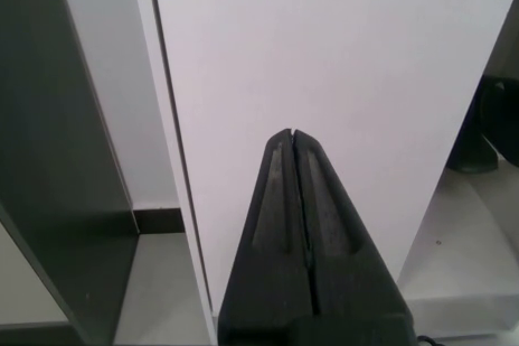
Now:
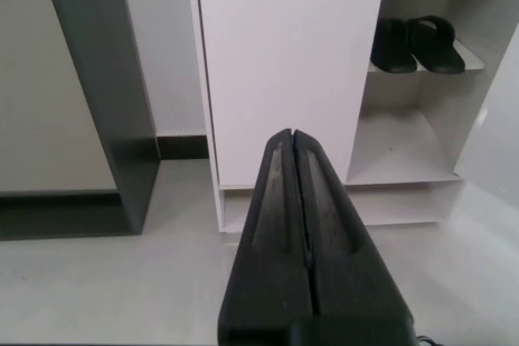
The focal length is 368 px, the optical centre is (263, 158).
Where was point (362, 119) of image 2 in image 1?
hidden
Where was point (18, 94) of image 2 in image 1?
out of view
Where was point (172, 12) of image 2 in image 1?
[147, 64]
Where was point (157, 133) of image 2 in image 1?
[133, 206]
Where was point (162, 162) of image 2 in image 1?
[142, 238]
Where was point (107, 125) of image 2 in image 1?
[49, 245]
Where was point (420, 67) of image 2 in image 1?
[498, 157]
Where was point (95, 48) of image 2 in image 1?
[24, 141]
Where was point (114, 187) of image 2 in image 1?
[66, 316]
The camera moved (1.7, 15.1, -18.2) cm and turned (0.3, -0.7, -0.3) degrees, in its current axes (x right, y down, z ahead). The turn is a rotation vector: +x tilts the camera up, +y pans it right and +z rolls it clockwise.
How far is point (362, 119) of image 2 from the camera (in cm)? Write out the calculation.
Match in image 1: hidden, so can't triangulate
Depth ≈ 81.3 cm
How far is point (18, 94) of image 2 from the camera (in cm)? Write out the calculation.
Match in image 1: out of view, so can't triangulate
Depth ≈ 52.2 cm
